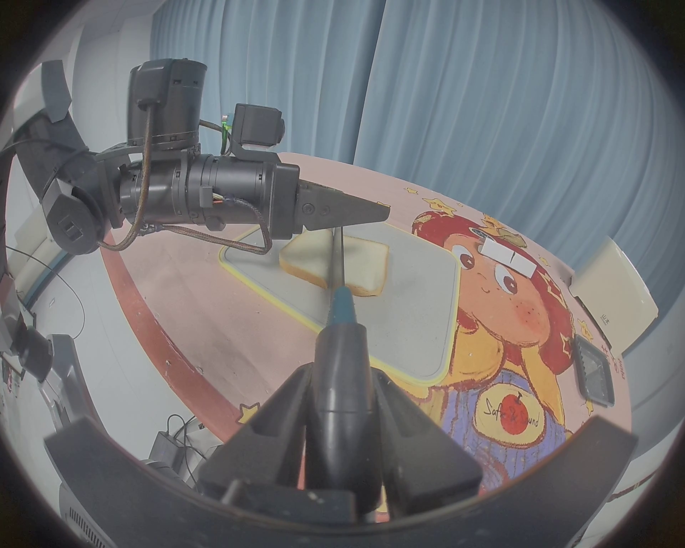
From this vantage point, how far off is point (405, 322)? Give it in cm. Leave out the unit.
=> 15.9
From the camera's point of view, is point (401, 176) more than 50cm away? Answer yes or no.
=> yes
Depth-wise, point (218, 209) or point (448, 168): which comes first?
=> point (218, 209)
